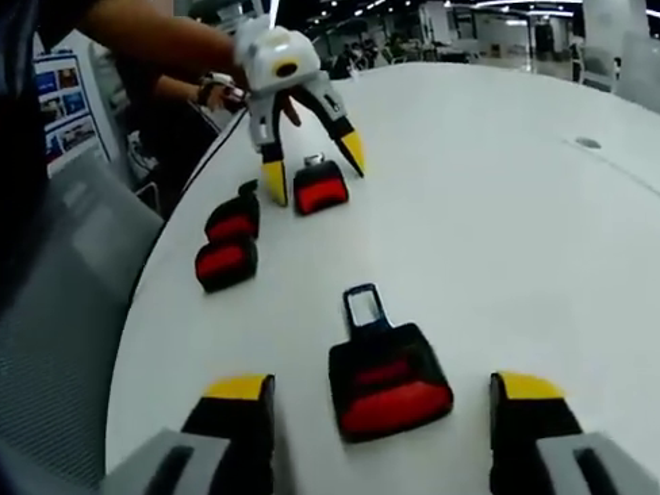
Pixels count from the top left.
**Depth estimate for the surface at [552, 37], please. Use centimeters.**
300.5 cm.

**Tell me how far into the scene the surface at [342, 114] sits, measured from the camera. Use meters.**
0.288 m.

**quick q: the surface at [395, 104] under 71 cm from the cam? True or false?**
True.

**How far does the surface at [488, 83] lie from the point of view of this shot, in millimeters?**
631 mm.

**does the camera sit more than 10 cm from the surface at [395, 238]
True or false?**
True.

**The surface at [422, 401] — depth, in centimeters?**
9.6 cm.

